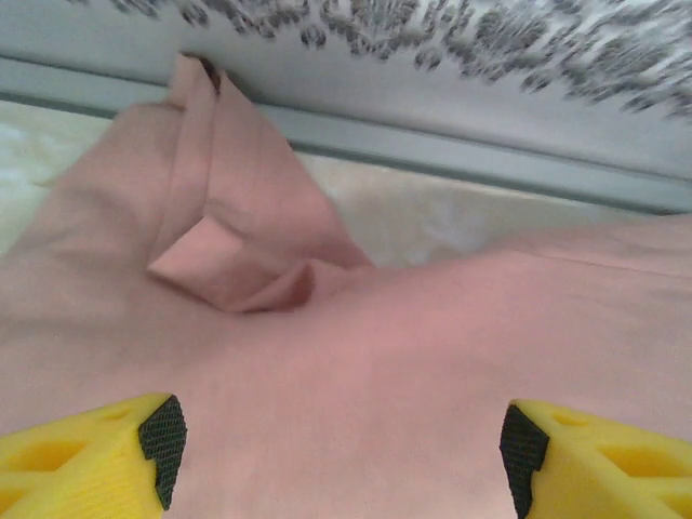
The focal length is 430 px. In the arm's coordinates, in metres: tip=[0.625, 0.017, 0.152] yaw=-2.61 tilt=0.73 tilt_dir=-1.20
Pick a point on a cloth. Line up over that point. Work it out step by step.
Cloth: pixel (184, 265)
Going straight down, the gripper lands at: (305, 395)
Error right in the picture ≈ -0.065 m
Error up in the picture ≈ 0.064 m
Picture right, in the arm's axes = (cos(yaw), sin(yaw)) = (cos(-2.61), sin(-2.61)) = (-0.862, -0.507)
Picture up, in the arm's axes = (-sin(yaw), cos(yaw)) = (0.507, -0.862)
Move = error right · picture right + error up · picture up = -0.065 · (-0.862, -0.507) + 0.064 · (0.507, -0.862) = (0.088, -0.022) m
Target = tip + move = (0.625, 0.017) + (0.088, -0.022) = (0.713, -0.005) m
Distance to move = √(0.088² + (-0.022)²) = 0.091 m
Already lined up (within 0.02 m)? 0.091 ≥ 0.02, so no
